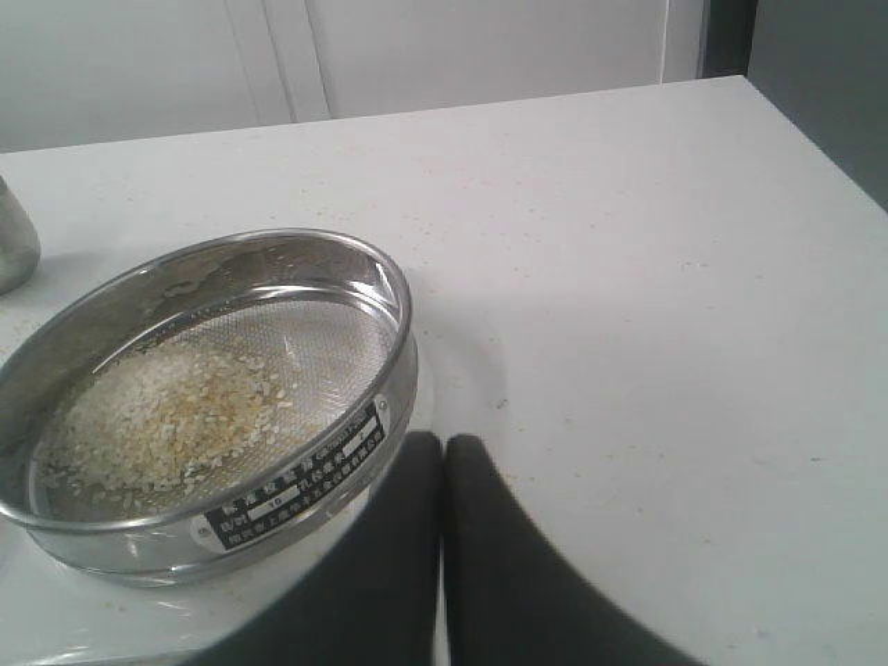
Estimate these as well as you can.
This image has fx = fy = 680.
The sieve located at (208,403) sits 0.253 m from the gripper's fingertips.
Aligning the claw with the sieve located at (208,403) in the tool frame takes 0.114 m left and 0.094 m down.
